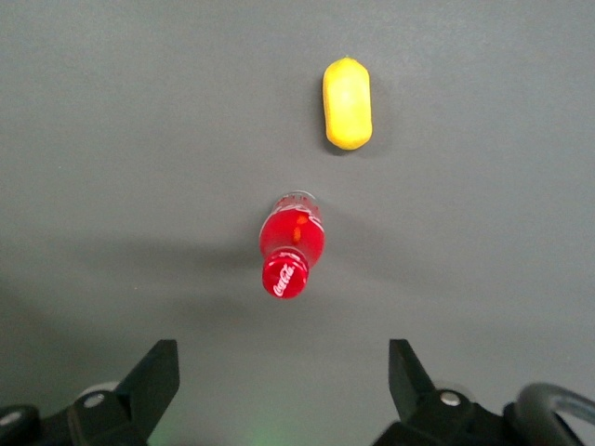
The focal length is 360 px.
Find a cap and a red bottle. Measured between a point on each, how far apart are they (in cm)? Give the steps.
Cap: at (285, 265), depth: about 20.8 cm
Red bottle: at (292, 232), depth: about 24.7 cm
Gap in the image plane: about 1.8 cm
Depth gap = 24.7 - 20.8 = 3.9 cm
Total distance = sqrt(gap in the image plane^2 + depth gap^2) = sqrt(1.8^2 + 3.9^2) = 4.3 cm
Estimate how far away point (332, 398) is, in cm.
44.0
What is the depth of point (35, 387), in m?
0.44
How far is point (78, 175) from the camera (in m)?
0.38
